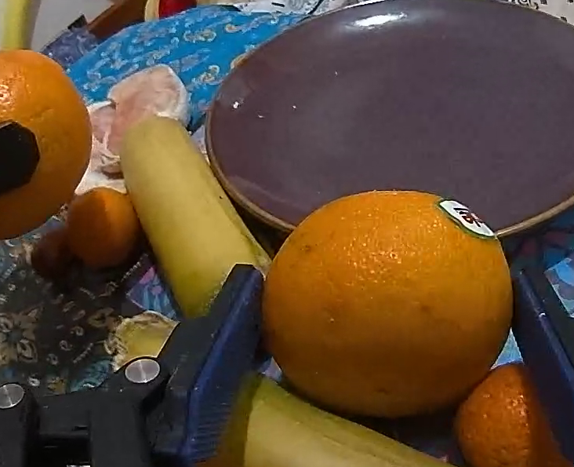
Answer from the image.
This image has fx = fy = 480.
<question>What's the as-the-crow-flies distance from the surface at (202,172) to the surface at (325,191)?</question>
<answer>I get 1.9 inches.</answer>
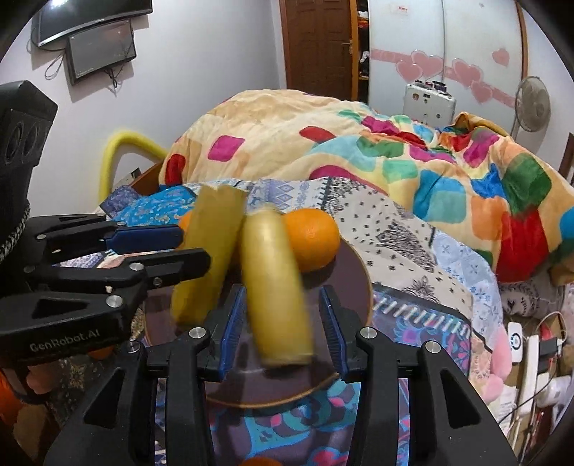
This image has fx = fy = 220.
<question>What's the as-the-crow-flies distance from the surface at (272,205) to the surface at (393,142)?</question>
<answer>I get 15.5 inches.</answer>
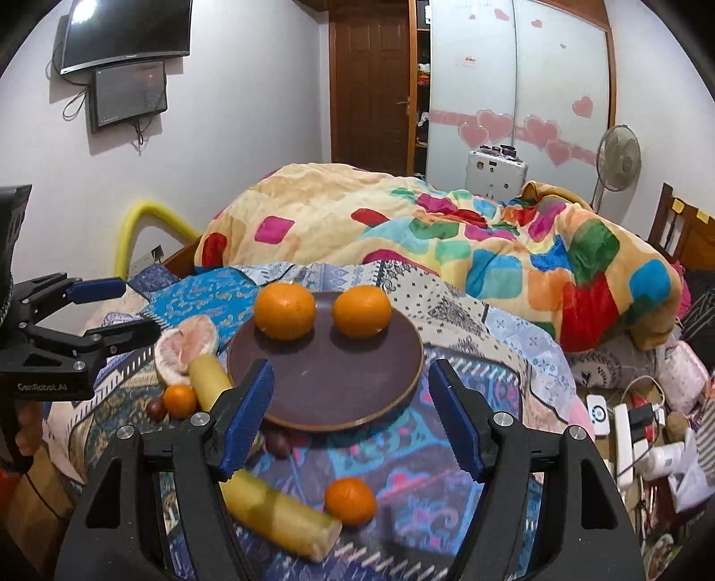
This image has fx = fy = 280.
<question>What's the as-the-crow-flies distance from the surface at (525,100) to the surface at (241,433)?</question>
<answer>I get 84.4 inches.</answer>
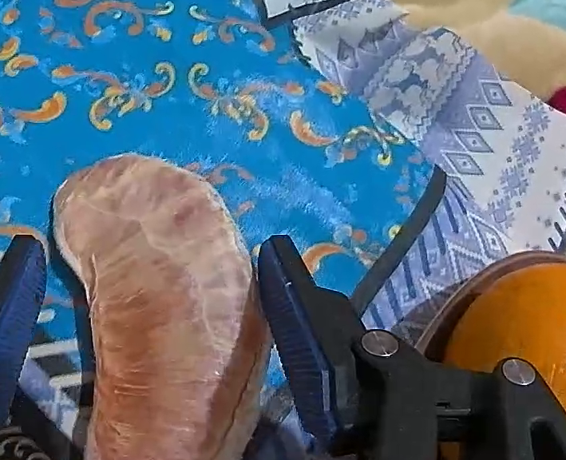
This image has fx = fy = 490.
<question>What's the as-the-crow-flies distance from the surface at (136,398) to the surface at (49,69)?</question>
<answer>I get 4.0 inches.</answer>
